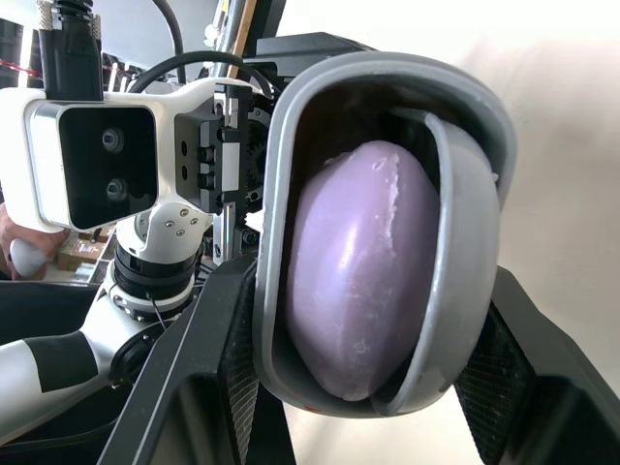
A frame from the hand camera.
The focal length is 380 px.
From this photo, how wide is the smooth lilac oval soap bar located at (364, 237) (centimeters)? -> Around 2.2cm
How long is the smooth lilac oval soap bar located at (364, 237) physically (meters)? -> Around 0.043m
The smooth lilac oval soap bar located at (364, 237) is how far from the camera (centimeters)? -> Around 5.6cm
